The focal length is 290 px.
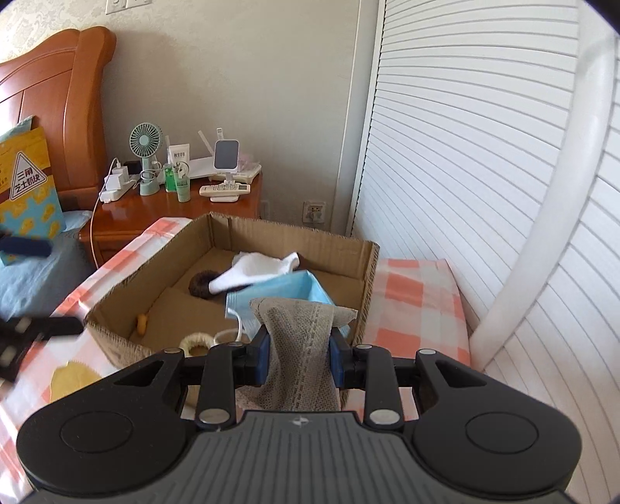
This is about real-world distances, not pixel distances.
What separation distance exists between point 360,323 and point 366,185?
0.735 m

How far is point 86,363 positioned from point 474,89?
2.216ft

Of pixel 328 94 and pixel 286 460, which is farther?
pixel 328 94

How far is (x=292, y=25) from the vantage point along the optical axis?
2.190ft

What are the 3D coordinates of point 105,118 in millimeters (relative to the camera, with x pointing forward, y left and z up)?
(750, 690, 527)

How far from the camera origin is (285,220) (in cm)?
110.8

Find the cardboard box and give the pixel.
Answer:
(368, 271)

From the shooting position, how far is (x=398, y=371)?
87 millimetres

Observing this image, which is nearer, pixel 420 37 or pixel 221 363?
pixel 221 363

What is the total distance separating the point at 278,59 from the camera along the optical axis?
0.737 metres

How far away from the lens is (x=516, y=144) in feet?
0.907

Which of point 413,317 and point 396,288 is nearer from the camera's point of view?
point 413,317

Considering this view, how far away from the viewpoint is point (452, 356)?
0.310 meters

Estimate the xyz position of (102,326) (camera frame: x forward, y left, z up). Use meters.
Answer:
(0.246, 0.207, -0.062)

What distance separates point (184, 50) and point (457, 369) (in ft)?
3.362

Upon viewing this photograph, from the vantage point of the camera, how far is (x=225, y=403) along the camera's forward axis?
0.062 metres

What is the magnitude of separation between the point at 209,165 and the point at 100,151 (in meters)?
0.371

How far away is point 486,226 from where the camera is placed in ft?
1.186
